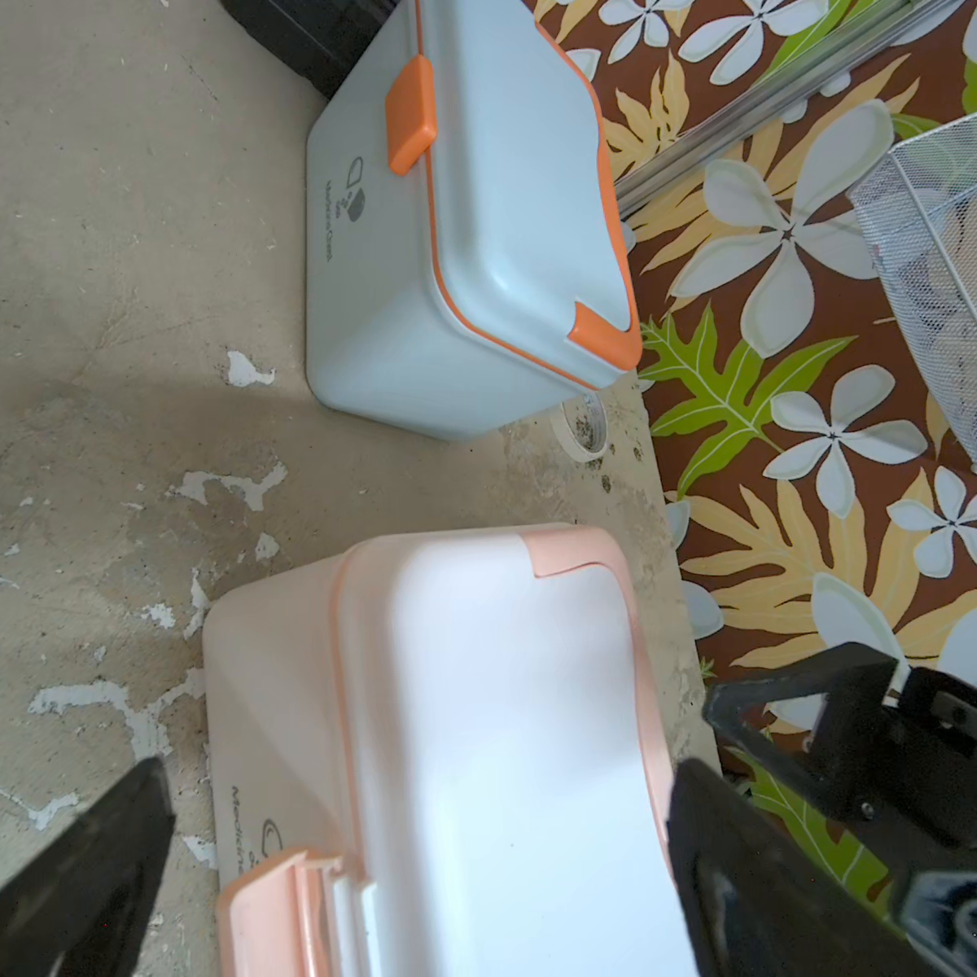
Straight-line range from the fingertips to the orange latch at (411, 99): 29 centimetres.
